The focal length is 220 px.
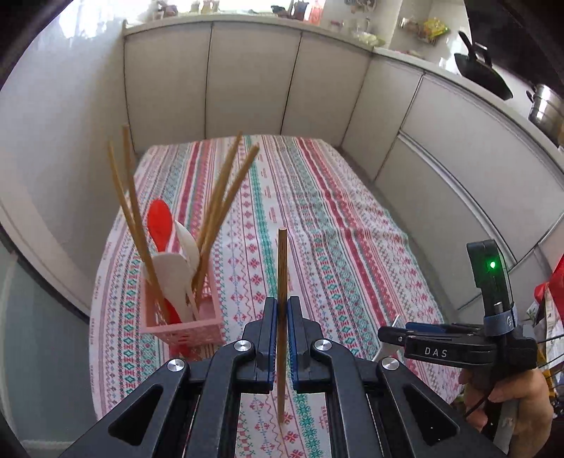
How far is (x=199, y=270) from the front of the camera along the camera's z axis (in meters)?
0.202

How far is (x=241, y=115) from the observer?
0.930 meters

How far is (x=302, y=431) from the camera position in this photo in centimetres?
20.0

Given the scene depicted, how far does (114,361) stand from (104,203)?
681mm

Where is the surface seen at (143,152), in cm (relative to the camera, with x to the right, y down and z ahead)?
(-74.9, -51.3, 90.8)

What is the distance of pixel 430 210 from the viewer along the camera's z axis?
2.337ft

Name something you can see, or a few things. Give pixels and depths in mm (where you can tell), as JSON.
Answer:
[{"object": "single wooden chopstick", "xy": [282, 261], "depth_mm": 132}, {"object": "black wok", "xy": [483, 74]}, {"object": "patterned tablecloth", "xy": [335, 211], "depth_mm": 459}, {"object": "steel pot", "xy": [546, 106]}, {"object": "red spoon", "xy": [159, 226], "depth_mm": 185}, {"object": "pink lattice basket", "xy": [197, 328], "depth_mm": 178}]

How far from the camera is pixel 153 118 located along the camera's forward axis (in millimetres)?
785

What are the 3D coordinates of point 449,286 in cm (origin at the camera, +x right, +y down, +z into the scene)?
(64.8, 15.0, 65.3)

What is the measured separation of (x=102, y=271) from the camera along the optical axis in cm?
26.5

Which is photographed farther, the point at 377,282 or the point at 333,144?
the point at 333,144

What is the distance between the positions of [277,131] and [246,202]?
83.5cm

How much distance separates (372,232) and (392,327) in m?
0.256

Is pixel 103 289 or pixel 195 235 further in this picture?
pixel 195 235

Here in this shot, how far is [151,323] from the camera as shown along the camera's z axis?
169 mm

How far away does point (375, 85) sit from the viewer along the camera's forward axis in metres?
0.811

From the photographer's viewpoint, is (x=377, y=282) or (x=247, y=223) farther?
(x=247, y=223)

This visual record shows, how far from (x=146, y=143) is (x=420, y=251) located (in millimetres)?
1423
